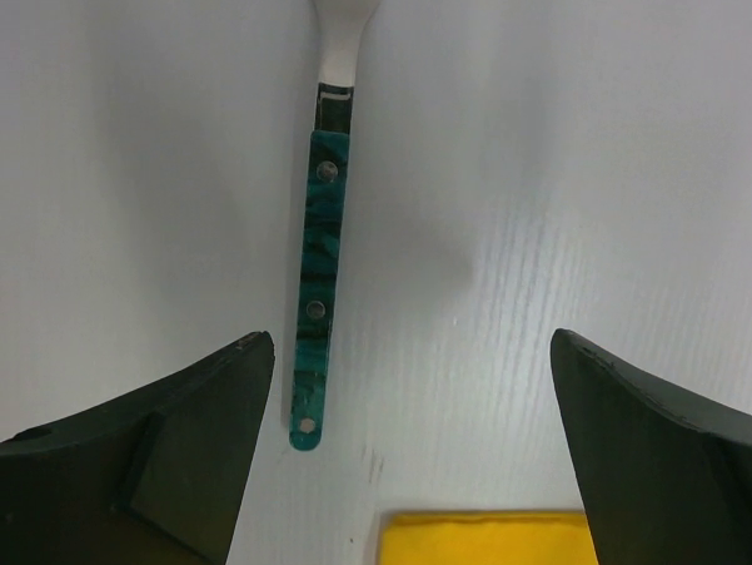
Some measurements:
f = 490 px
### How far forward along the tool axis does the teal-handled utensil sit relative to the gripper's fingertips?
0.081m

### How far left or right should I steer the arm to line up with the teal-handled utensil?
0.021m left

